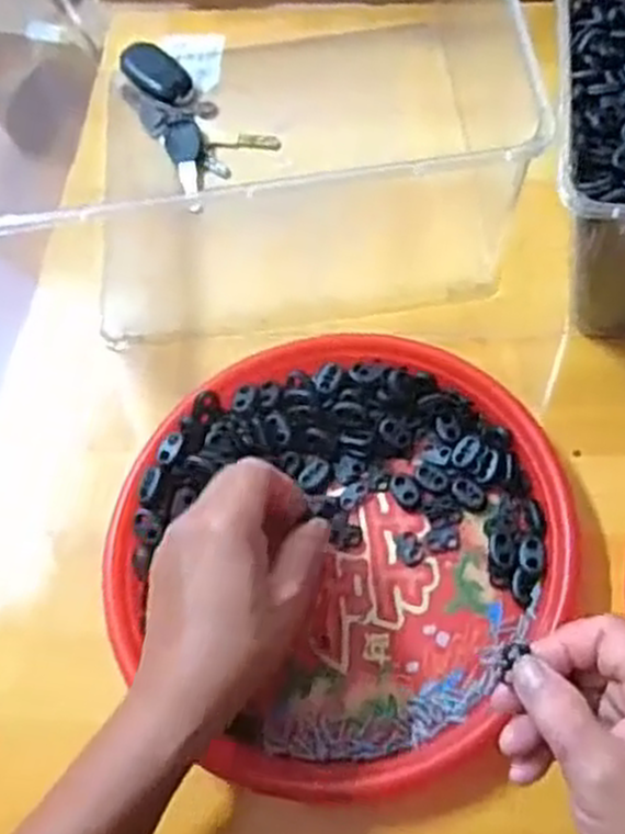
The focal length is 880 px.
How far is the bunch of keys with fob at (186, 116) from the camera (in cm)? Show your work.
Opposite edges: (132, 43), (228, 179)
Physical size: about 11.8 cm
Apparent size = sqrt((228 - 132)^2 + (179 - 43)^2) = 166 px
Depth = focal length * physical size / apparent size = 880 * 11.8 / 166 = 62.6 cm
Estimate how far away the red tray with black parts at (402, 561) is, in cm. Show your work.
Opposite edges: (103, 567), (581, 567)
Physical size: about 25.1 cm
Apparent size = 581 - 103 = 478 px
Depth = focal length * physical size / apparent size = 880 * 25.1 / 478 = 46.2 cm
